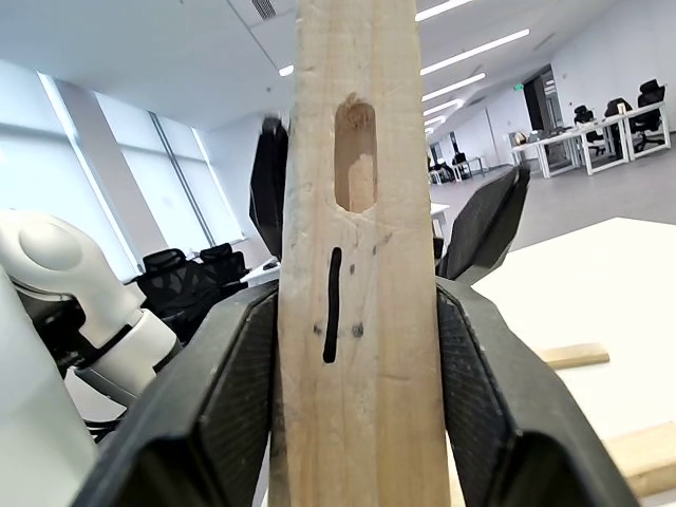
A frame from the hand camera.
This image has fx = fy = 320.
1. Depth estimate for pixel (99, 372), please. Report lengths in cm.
27.8 centimeters
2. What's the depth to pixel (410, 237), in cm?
8.3 centimeters
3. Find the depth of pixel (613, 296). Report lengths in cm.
44.1 centimeters
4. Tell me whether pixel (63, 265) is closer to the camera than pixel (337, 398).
no
